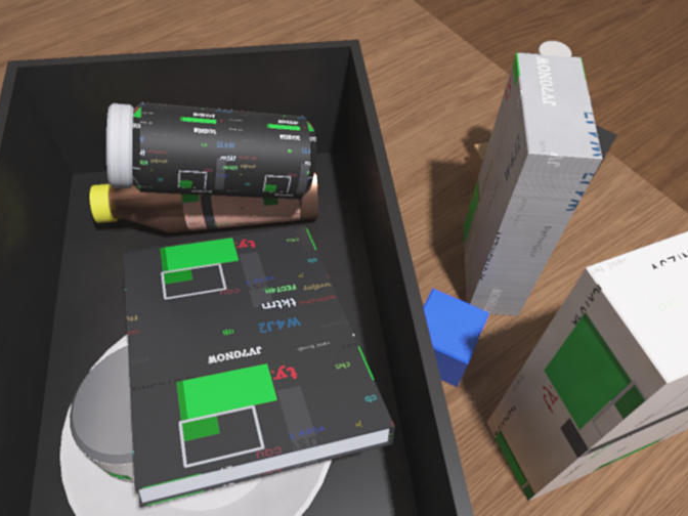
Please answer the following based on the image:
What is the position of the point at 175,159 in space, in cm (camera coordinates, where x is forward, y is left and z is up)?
(41.0, 11.0, 6.5)

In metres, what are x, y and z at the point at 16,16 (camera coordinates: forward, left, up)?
(0.681, 0.352, 0.260)

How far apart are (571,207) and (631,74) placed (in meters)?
1.423

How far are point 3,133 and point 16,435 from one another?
0.648 ft

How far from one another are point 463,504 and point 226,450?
123mm

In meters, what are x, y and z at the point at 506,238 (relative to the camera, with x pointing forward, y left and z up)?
(0.404, -0.107, 0.013)

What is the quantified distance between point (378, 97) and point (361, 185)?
0.161 m

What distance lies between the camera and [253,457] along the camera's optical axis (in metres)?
0.324

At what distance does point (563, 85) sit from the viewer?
36.9cm

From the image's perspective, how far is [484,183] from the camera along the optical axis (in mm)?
456

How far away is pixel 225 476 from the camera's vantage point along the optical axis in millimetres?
326

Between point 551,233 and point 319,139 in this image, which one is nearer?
point 551,233

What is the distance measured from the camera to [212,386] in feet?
1.181

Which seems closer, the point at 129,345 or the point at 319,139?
the point at 129,345

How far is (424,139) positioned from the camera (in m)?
0.594

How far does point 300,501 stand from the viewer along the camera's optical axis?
386 mm

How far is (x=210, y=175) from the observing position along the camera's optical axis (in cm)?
42.1

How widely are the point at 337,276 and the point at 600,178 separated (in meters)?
0.269

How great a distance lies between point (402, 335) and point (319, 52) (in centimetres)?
23.5

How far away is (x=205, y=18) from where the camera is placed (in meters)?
0.687
